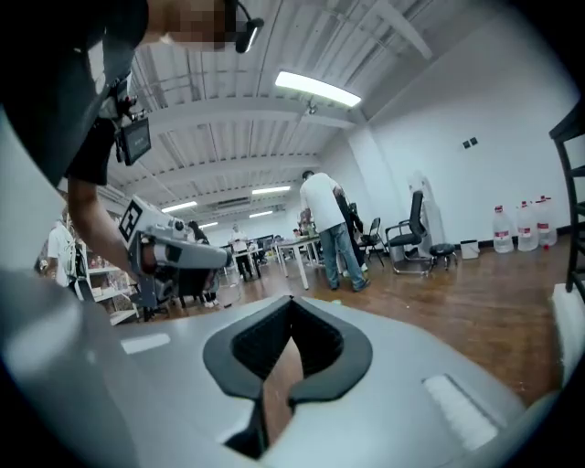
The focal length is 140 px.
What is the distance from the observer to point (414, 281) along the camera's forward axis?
44.72 inches

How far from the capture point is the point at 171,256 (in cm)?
15.4

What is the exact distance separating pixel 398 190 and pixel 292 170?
3101 mm

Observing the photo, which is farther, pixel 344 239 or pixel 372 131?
pixel 372 131

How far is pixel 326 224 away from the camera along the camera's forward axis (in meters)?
1.58

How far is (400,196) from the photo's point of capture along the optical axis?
188.5cm

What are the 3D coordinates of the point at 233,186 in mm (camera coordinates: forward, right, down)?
(4271, -1976, -1481)

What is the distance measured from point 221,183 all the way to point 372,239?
166.13 inches

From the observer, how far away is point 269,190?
12.709 ft

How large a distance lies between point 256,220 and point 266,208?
1.778 feet

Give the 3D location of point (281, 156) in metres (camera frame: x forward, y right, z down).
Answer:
(3.217, -0.270, -1.881)

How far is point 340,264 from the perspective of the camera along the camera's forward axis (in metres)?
2.19

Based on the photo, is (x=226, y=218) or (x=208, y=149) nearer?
(x=208, y=149)

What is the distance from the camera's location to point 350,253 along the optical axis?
1.51 m

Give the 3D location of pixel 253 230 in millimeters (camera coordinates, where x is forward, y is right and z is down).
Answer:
(4619, -1342, -13)

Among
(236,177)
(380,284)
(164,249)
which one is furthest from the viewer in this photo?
(236,177)

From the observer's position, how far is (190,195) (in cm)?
382.4

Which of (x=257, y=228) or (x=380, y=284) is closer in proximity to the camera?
(x=380, y=284)

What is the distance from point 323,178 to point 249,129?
5.839 ft

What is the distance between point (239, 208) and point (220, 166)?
6.173ft

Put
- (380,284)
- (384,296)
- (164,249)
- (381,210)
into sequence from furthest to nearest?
(381,210), (380,284), (384,296), (164,249)

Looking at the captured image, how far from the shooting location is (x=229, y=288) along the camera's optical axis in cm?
297.2

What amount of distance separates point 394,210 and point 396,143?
111.0 centimetres
